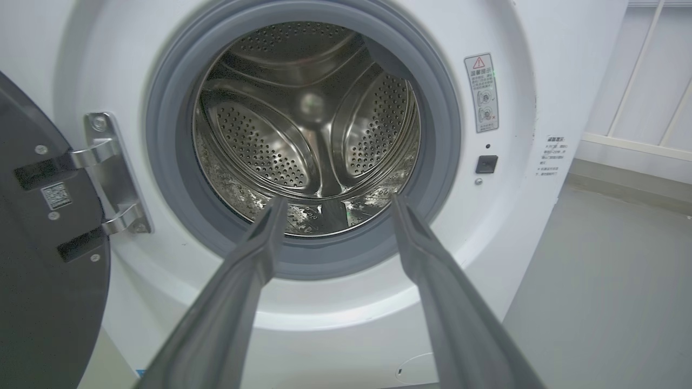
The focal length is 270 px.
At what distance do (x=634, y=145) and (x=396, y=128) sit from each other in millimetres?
1421

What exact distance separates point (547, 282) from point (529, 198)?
2.078ft

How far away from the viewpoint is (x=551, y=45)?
23.6cm

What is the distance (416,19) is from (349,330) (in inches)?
15.80

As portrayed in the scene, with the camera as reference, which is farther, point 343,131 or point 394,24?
point 343,131

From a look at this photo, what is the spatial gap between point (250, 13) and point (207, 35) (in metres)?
0.043

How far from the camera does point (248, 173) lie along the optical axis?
2.282ft

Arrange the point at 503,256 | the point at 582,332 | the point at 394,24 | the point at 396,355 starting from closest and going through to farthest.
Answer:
the point at 394,24
the point at 503,256
the point at 396,355
the point at 582,332

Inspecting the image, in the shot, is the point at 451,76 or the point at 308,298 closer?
the point at 451,76

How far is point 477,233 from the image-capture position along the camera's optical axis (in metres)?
0.345

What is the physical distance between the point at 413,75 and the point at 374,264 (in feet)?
0.789

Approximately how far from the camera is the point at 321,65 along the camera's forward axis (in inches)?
23.20

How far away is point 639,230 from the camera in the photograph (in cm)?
96.5

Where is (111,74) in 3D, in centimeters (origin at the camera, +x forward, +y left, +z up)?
(23.6, 21.7, 10.3)

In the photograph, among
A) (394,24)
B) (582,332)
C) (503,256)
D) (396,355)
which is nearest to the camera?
(394,24)

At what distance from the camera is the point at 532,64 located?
0.243 metres

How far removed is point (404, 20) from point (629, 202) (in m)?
1.558

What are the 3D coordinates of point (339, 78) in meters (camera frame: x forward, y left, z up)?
(0.612, 0.012, 0.247)

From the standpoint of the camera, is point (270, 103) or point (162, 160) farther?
point (270, 103)

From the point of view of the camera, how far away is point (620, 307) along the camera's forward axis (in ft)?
2.180

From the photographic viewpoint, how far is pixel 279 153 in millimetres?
685

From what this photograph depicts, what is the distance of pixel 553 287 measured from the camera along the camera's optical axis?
0.736m

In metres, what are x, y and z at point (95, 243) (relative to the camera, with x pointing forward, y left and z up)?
(0.252, 0.247, -0.058)
